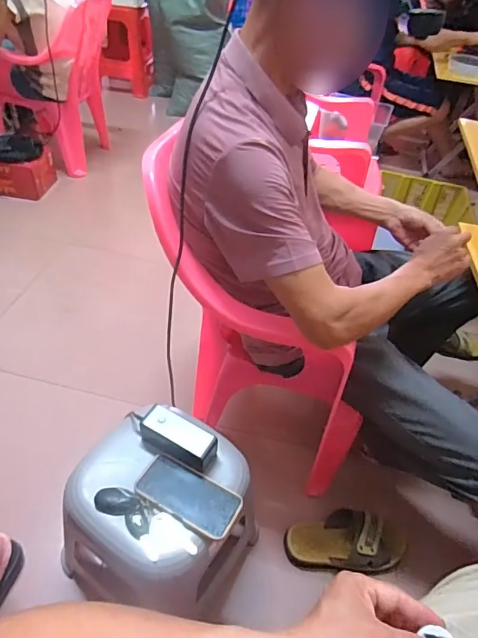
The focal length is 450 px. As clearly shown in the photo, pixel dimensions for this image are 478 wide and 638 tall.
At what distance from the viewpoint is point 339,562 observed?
3.021 feet

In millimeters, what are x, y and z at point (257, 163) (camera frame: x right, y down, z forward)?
(25, -214, 618)

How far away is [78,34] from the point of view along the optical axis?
5.836 feet

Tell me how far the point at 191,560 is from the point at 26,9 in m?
1.89

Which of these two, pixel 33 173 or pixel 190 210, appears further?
pixel 33 173

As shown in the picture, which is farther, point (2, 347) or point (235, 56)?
point (2, 347)

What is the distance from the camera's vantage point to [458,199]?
1.83m

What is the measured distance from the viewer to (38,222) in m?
1.84

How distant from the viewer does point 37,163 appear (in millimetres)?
1879

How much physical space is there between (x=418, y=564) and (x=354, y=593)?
2.341ft

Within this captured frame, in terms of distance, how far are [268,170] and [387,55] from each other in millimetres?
1989

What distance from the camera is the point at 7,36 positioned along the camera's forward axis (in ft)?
5.58

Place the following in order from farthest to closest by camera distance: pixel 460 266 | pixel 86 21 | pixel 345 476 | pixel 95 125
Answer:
pixel 95 125
pixel 86 21
pixel 345 476
pixel 460 266

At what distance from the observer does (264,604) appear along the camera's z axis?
0.88 m

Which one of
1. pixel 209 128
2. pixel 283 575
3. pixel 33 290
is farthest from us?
pixel 33 290

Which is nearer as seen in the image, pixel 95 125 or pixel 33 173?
pixel 33 173

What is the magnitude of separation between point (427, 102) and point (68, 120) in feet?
5.49

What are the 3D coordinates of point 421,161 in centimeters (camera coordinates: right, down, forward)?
(106.2, -91.7, 260.6)

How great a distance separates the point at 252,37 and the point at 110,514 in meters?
0.77

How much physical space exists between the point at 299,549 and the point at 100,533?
1.534 ft

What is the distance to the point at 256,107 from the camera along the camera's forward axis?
669 millimetres

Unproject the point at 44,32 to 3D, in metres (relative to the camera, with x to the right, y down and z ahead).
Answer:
(-0.722, -1.065, 1.662)

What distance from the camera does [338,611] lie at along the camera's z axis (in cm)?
35.2
